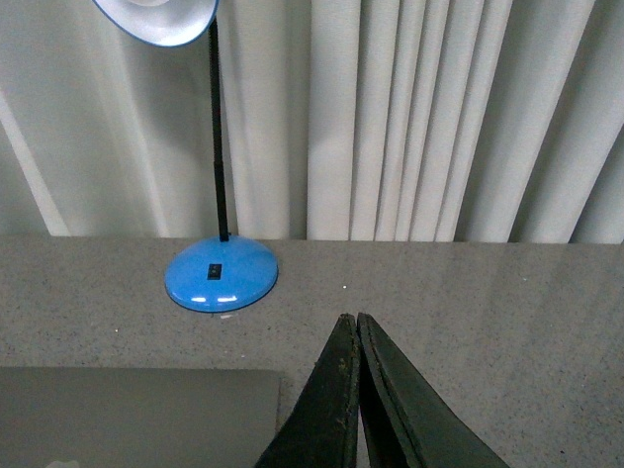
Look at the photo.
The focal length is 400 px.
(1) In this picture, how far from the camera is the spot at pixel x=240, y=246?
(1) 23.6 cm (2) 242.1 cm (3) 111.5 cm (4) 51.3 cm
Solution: (4) 51.3 cm
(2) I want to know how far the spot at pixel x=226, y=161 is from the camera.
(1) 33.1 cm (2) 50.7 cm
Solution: (2) 50.7 cm
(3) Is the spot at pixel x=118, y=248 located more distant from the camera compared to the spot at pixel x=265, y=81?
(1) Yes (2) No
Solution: (1) Yes
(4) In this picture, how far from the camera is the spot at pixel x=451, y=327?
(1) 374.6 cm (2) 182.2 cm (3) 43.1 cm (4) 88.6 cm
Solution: (3) 43.1 cm
